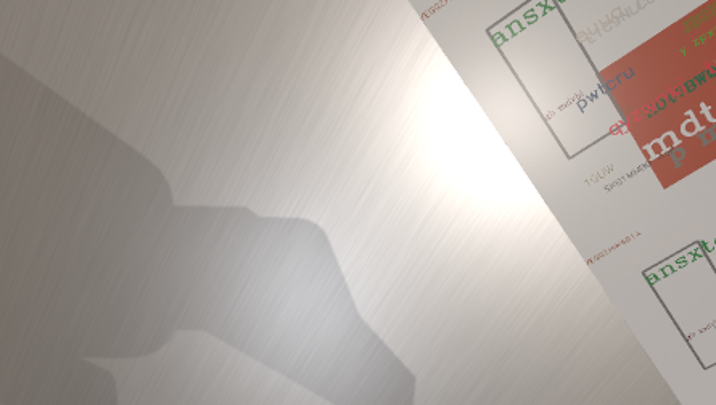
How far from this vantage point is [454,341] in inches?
6.01

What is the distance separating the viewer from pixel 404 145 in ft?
0.44

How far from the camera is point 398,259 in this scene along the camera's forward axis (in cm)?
14.4

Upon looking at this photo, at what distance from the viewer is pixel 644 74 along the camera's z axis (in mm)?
132

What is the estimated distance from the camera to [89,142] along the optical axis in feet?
0.42

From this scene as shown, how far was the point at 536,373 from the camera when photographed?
0.16 meters

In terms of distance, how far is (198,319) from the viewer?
14.5 centimetres

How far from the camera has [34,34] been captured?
0.392 ft
